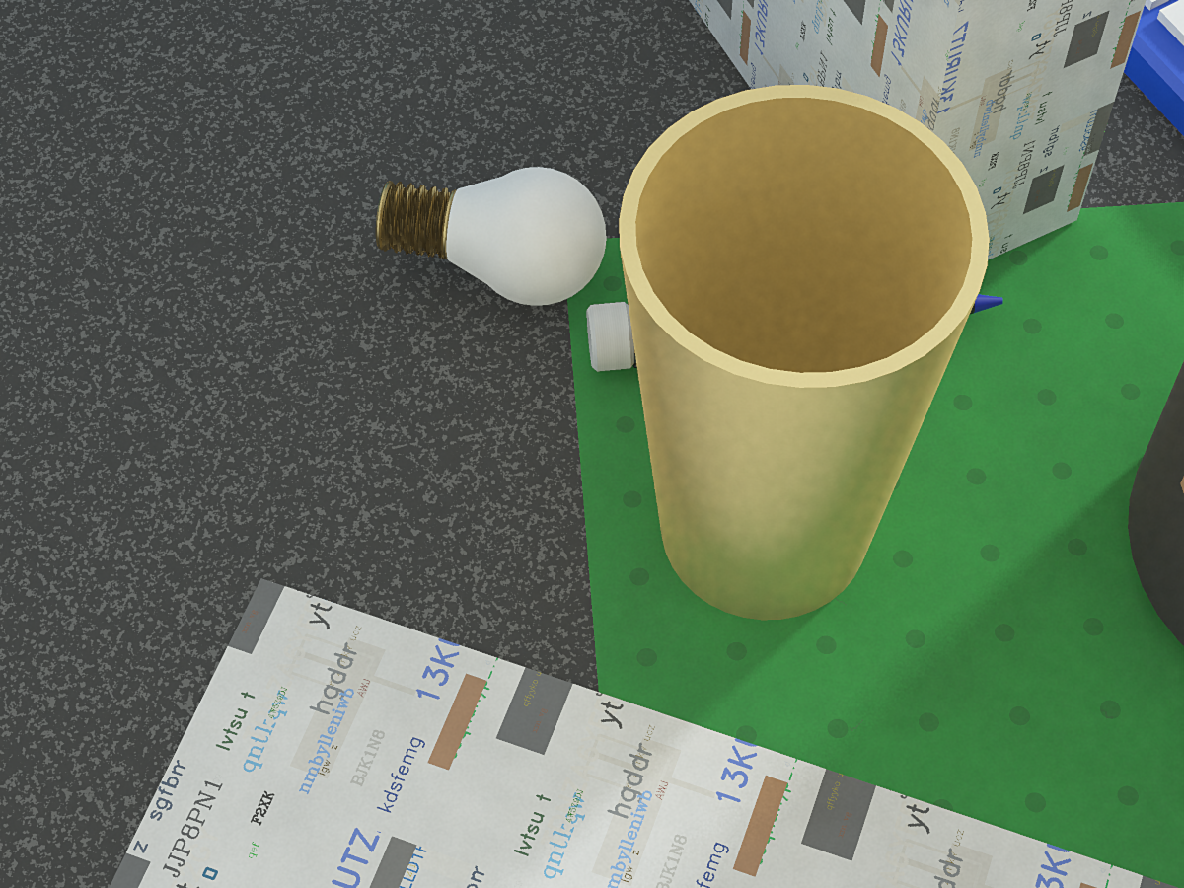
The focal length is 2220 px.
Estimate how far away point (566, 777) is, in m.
0.467
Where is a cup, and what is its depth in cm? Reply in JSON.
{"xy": [799, 285], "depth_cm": 45.8}
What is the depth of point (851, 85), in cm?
50.0
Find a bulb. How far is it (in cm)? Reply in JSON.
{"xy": [502, 231], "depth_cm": 50.3}
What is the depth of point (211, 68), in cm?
56.4
